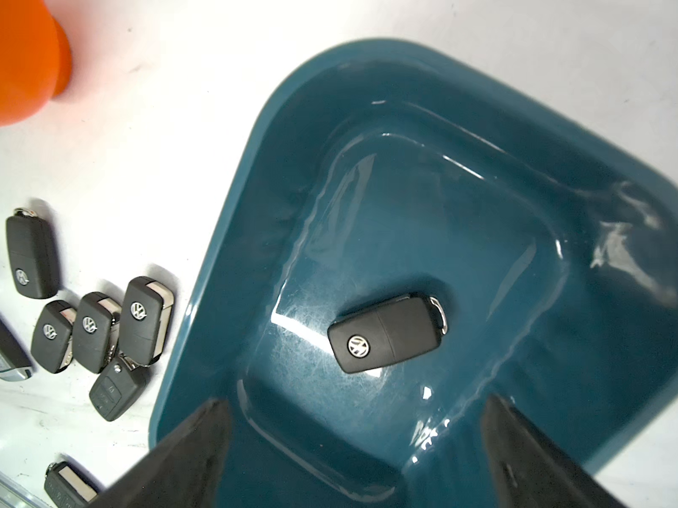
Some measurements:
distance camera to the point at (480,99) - 8.9 centimeters
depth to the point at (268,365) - 21.0 centimeters
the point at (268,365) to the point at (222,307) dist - 7.6 centimeters
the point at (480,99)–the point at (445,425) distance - 17.6 centimeters
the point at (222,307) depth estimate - 15.3 centimeters
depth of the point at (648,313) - 9.9 centimeters
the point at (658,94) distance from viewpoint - 12.1 centimeters
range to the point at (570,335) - 13.4 centimeters
